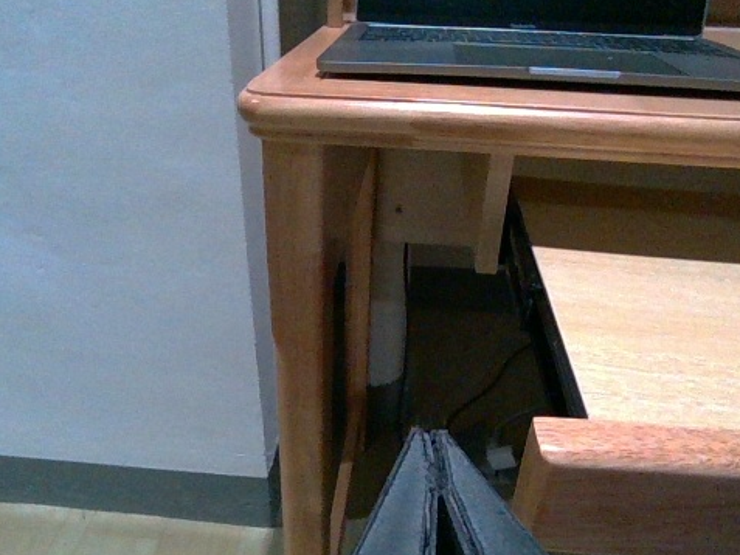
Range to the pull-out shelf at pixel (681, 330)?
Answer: 288mm
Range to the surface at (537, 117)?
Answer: 329mm
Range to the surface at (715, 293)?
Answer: 322mm
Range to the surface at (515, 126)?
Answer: 329mm
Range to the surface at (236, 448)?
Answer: 877mm
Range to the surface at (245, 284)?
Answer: 746mm
